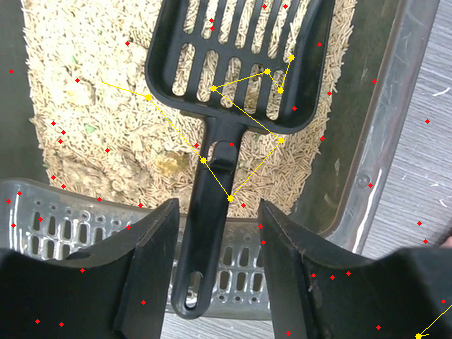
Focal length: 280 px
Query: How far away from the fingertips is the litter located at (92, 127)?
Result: 12.7 centimeters
